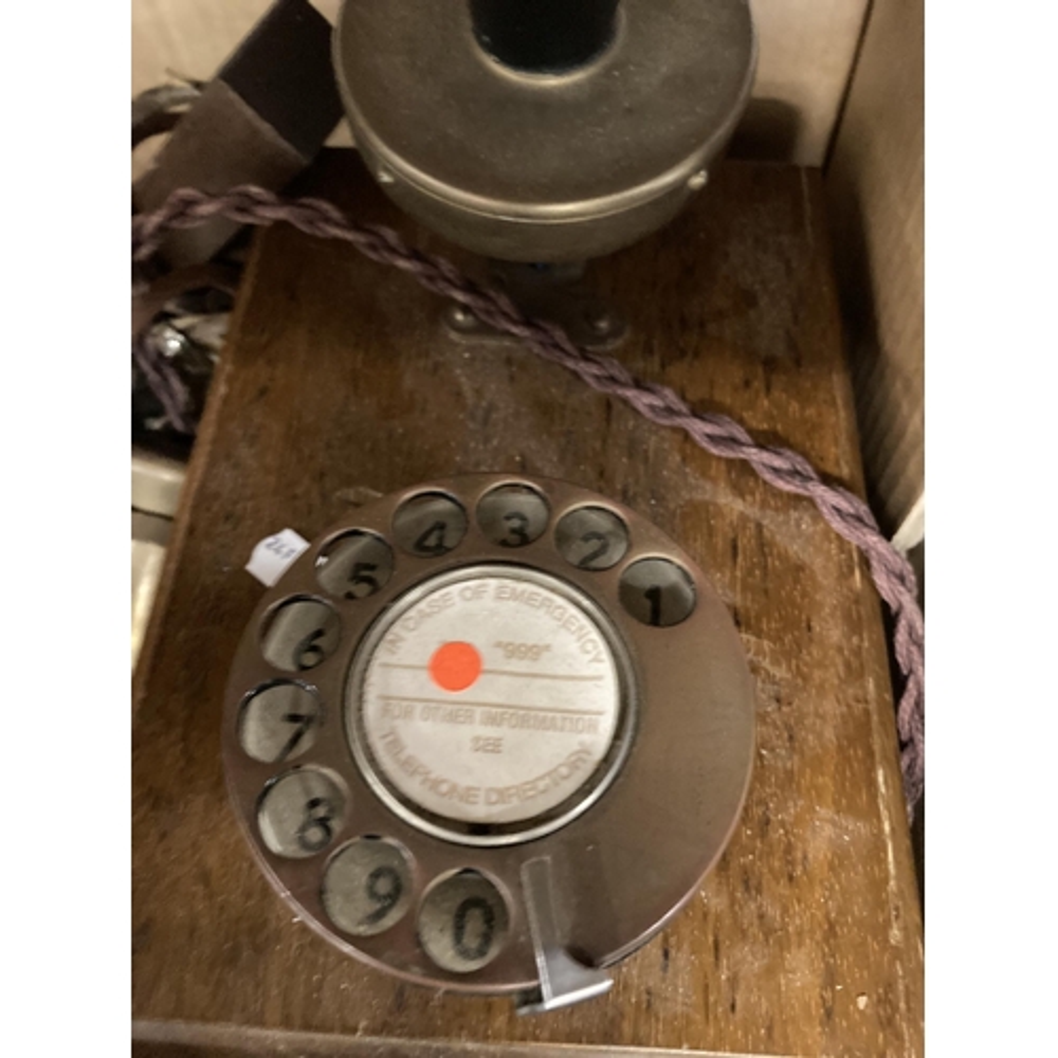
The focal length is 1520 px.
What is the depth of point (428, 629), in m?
0.229
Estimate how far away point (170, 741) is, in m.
0.243
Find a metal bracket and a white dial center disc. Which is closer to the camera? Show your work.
Metal bracket: at (544, 303), depth ≈ 28.0 cm
White dial center disc: at (489, 697), depth ≈ 22.3 cm
Compare the depths: 22.3 < 28.0
Closer: white dial center disc
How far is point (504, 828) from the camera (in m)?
0.216
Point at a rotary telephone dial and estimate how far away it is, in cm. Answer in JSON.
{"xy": [489, 737], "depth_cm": 22.1}
